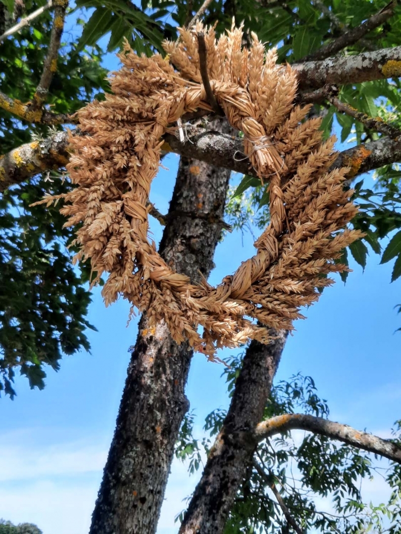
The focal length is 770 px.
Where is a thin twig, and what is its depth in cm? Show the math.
Pixel: (205, 75)
Endpoints: (198, 32), (215, 112)
Apparent span = sqrt((215 - 198)**2 + (112 - 32)**2) = 82 px
Physical span ~ 9.2 cm
Distance = focal length * physical span / apparent span = 770 * 9.2 / 82 = 86.4 cm
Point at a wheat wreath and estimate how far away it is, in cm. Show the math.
Pixel: (267, 148)
Endpoints: (125, 44), (269, 338)
Apparent span = sqrt((269 - 125)**2 + (338 - 44)**2) = 327 px
Physical span ~ 35.8 cm
Distance = focal length * physical span / apparent span = 770 * 35.8 / 327 = 84.3 cm
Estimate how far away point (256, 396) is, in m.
1.628
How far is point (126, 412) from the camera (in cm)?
120.5
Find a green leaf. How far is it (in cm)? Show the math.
Pixel: (95, 27)
Endpoints: (77, 50), (109, 10)
Apparent span = sqrt((109 - 77)**2 + (50 - 10)**2) = 51 px
Physical span ~ 8.3 cm
Distance = focal length * physical span / apparent span = 770 * 8.3 / 51 = 125.3 cm
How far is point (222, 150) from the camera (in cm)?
93.7
